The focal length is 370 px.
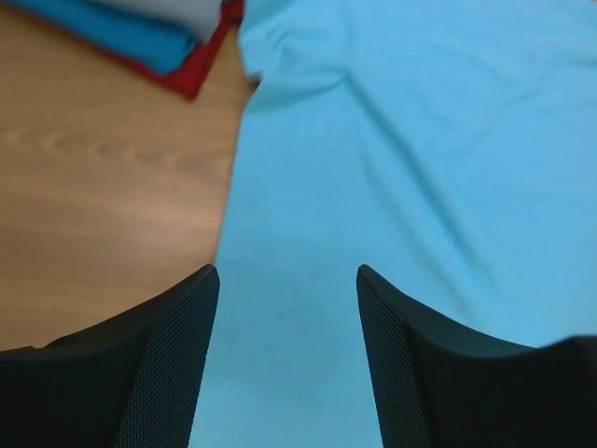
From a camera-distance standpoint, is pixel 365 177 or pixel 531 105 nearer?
pixel 365 177

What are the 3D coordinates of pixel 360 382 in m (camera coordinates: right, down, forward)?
(0.043, 0.111, 0.262)

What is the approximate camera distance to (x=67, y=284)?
0.233 m

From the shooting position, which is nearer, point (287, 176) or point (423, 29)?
point (287, 176)

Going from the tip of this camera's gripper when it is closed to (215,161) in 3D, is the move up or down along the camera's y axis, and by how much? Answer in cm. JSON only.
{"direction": "up", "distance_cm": 6.5}

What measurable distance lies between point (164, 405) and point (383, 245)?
0.205 meters

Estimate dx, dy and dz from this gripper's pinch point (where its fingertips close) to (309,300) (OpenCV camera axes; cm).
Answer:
(1.2, 3.2, 10.9)

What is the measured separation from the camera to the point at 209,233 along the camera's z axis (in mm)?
250

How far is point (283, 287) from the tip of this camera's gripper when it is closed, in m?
0.109

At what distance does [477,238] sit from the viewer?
28.3cm

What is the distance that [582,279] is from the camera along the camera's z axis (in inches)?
11.71

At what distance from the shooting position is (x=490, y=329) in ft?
0.923

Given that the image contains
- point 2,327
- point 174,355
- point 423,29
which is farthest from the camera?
point 423,29

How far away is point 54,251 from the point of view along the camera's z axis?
23.3 centimetres

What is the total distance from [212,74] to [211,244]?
119 millimetres

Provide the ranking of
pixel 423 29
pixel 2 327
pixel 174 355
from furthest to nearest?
1. pixel 423 29
2. pixel 2 327
3. pixel 174 355

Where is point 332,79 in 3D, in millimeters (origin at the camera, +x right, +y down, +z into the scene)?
(23, -110, 269)

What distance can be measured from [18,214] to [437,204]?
28.9cm

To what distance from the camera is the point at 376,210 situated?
270 mm

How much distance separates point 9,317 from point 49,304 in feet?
0.079

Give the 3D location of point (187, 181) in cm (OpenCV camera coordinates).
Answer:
(-7.7, -3.2, 24.9)

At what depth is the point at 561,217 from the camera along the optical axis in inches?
11.68

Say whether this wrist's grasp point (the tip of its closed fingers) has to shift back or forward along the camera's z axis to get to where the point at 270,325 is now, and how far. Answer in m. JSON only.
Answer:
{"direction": "forward", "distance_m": 0.104}

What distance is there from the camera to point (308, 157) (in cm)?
26.3

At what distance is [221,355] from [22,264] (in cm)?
13.9

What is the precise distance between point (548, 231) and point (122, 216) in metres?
0.324

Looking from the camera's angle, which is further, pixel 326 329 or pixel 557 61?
pixel 557 61
